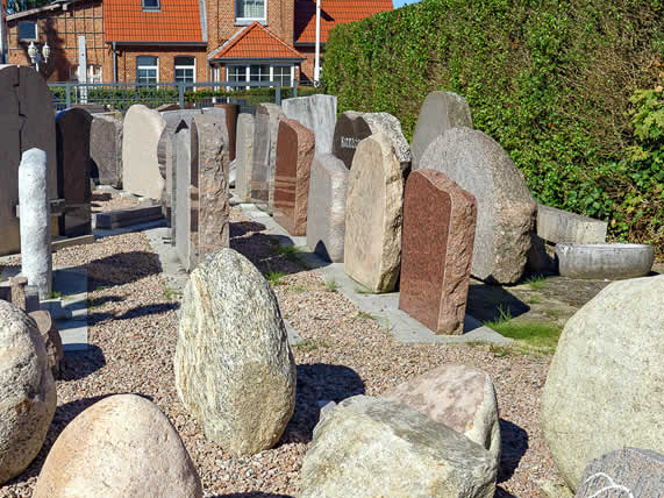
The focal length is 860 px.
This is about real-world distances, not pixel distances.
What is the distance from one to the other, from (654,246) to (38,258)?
21.0 feet

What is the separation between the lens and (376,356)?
6021 millimetres

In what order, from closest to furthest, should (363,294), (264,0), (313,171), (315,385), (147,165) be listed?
1. (315,385)
2. (363,294)
3. (313,171)
4. (147,165)
5. (264,0)

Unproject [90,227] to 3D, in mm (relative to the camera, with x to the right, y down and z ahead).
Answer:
(-2860, -264, 9908)

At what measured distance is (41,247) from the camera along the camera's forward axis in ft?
22.3

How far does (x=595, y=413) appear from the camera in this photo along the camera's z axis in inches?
150

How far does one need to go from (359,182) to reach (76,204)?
3.84 m

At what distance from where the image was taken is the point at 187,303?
4822 mm

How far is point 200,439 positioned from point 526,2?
8.59 metres

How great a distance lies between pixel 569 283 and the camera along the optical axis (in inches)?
344

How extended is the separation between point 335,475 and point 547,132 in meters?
8.45

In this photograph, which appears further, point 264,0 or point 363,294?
point 264,0

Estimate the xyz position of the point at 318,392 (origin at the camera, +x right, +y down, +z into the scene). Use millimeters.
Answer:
(-89, 878, 5217)

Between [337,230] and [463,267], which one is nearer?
[463,267]

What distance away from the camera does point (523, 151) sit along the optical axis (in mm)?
11615

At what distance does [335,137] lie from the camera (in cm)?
1263

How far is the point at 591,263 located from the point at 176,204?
163 inches

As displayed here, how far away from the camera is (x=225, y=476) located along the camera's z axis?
4.12 meters

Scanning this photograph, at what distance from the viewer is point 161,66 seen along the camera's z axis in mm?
35241

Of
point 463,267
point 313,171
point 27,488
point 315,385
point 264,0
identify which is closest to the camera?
point 27,488

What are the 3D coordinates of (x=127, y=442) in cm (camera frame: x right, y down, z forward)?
(-70, 66, 284)

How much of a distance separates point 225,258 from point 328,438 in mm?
1286

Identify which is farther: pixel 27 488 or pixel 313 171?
pixel 313 171
